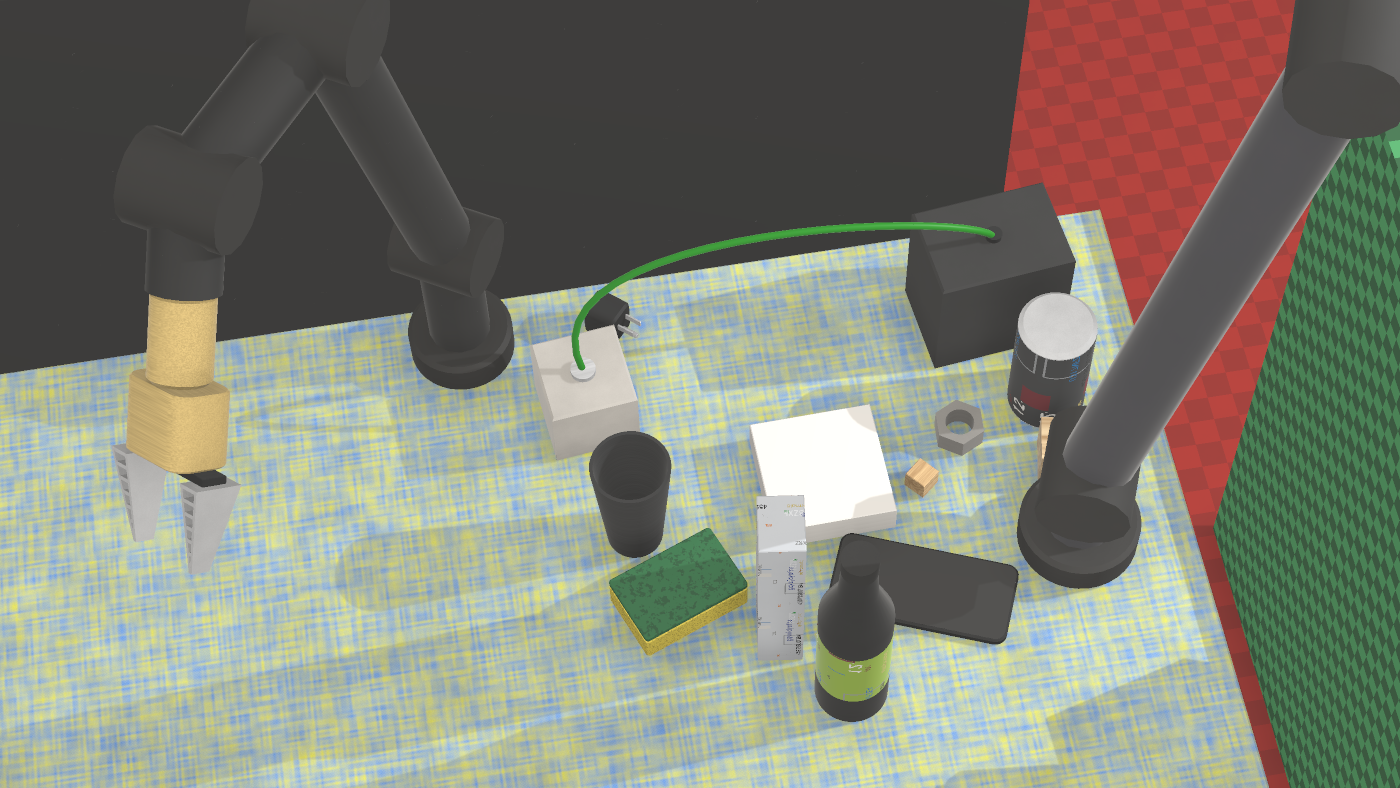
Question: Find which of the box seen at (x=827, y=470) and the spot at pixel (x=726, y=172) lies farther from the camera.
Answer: The spot at pixel (x=726, y=172)

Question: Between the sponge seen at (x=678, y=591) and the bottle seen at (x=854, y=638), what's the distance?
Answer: Approximately 0.20 m

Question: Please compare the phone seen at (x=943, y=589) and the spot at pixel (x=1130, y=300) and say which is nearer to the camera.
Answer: The phone seen at (x=943, y=589)

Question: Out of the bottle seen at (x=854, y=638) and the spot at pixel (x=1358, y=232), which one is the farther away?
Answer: The spot at pixel (x=1358, y=232)

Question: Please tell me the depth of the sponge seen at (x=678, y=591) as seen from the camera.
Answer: Approximately 2.30 m

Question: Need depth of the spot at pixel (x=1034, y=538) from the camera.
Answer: Approximately 2.32 m

